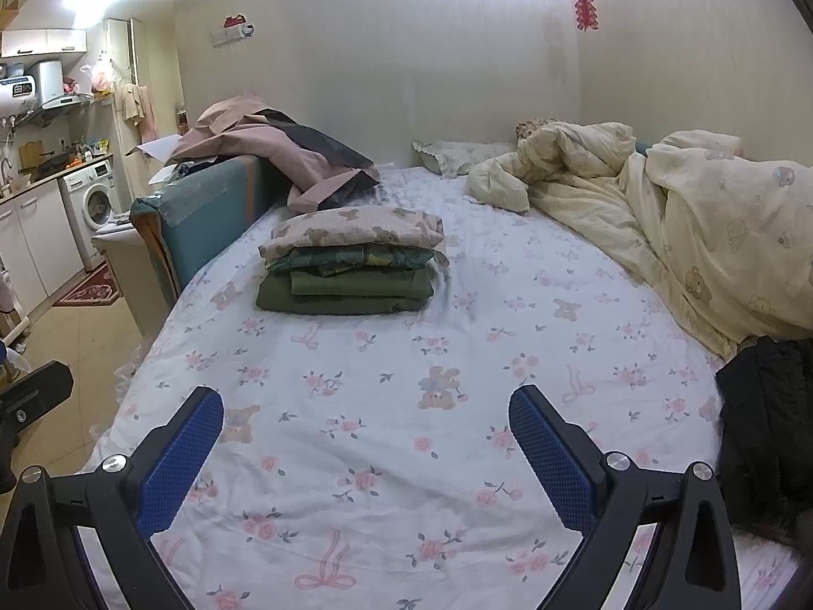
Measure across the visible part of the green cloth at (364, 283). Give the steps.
Actual span: about 22.8 cm
Opposite edges: (291, 285), (430, 283)
Span in pixels = sqrt((430 - 291)^2 + (285 - 283)^2) = 139 px
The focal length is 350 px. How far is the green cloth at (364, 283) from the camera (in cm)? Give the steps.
Distance from the camera = focal length * actual span / span in pixels = 350 * 22.8 / 139 = 57.4 cm
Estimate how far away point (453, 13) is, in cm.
124.4
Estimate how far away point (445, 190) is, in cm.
116.5
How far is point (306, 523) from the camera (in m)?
0.265
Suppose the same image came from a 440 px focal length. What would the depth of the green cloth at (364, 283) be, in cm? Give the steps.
Distance from the camera = focal length * actual span / span in pixels = 440 * 22.8 / 139 = 72.2 cm
